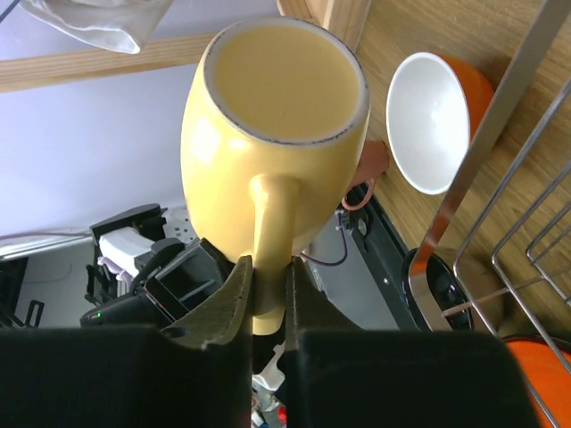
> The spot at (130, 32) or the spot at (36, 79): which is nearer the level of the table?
The spot at (130, 32).
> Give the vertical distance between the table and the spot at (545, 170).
0.0 cm.
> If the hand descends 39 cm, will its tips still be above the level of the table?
No.
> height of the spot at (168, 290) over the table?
28.2 cm.
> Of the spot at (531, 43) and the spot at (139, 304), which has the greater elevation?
The spot at (139, 304).
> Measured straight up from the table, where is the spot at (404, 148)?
4.7 cm.
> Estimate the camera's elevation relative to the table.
23.4 cm.
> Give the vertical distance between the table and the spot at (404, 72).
5.3 cm.
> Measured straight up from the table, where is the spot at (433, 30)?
0.0 cm.
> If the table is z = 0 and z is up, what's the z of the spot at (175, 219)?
31.6 cm.
